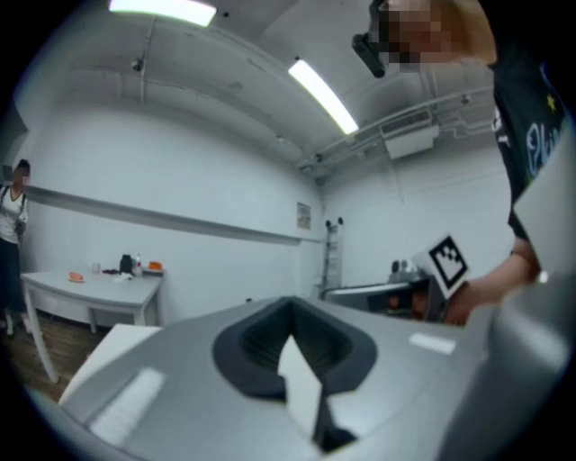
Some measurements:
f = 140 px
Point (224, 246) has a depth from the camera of 173.2 cm.
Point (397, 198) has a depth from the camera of 210.1 cm.
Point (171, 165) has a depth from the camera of 124.9 cm.
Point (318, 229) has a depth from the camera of 312.9 cm.
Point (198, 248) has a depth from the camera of 149.4 cm.
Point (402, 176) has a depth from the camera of 203.4 cm.
